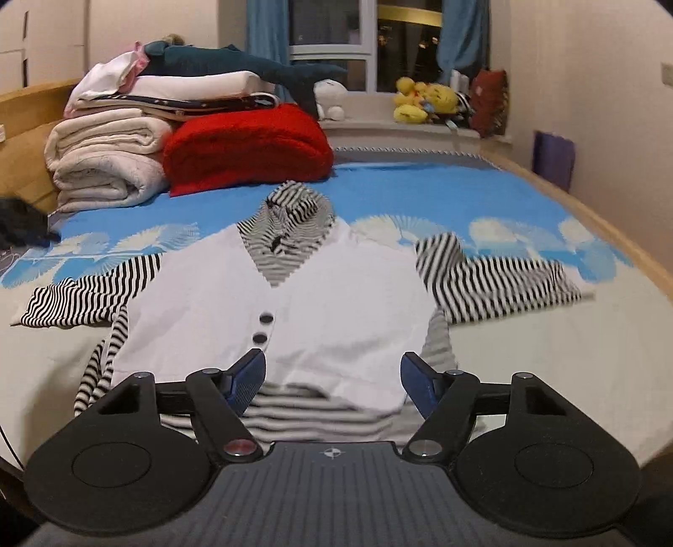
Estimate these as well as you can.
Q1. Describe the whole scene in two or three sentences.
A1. A white top with striped sleeves is spread out on a bed, with two black gripper arms in the foreground. Folded bedding, including a bright red bundle, is piled at the back left. Behind the bed is a window with blue curtains, and yellow plush toys sit on the sill.

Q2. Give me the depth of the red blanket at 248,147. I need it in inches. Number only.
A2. 34.9

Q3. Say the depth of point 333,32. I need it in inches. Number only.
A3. 65.6

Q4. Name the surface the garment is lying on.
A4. A bed.

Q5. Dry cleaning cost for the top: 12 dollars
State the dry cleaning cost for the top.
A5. Dry cleaning the top costs 12 dollars.

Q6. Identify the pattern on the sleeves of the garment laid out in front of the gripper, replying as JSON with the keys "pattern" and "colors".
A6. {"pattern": "stripes", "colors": ["black", "white"]}

